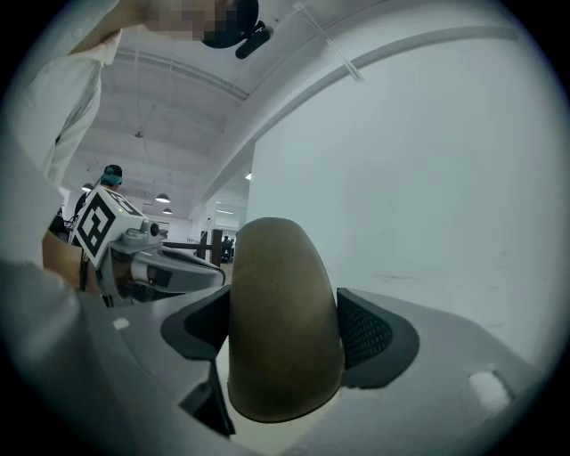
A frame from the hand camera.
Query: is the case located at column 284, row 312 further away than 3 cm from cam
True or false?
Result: True
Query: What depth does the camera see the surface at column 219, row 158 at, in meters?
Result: 2.032 m
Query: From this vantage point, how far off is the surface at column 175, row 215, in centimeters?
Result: 468.4 cm
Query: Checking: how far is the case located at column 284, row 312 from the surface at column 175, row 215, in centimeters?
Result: 652.8 cm
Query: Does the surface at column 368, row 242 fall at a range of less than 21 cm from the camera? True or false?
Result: False
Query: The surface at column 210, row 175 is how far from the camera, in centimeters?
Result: 240.7 cm
